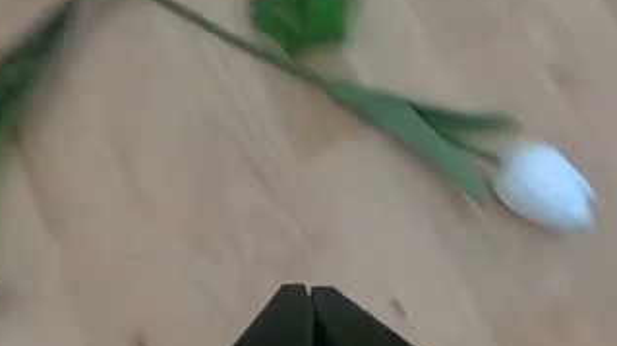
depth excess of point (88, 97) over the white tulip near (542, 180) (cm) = 5.0
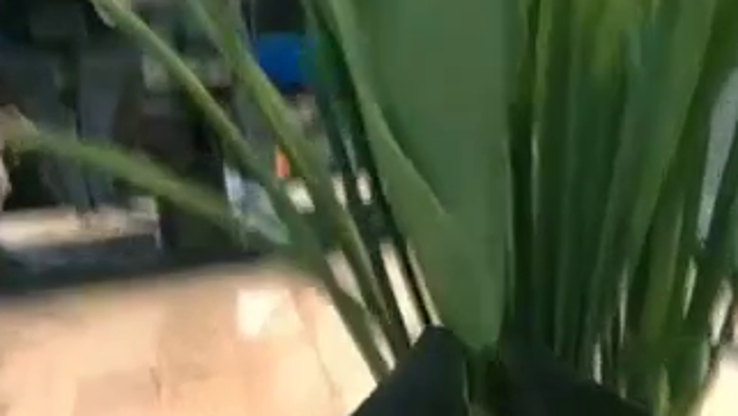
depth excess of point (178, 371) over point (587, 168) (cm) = 35.0
